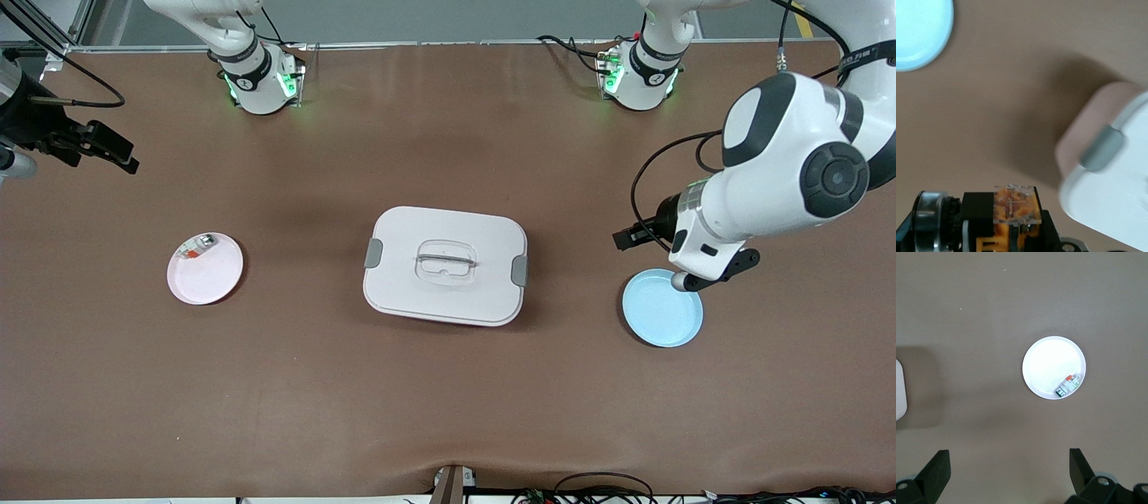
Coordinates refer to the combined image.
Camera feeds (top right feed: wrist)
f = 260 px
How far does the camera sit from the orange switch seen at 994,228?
4.7 in

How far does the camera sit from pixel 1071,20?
16.7 in

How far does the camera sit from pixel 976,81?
17.5 in

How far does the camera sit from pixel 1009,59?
17.2 in

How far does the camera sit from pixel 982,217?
4.6 in

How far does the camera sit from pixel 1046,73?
17.9 in

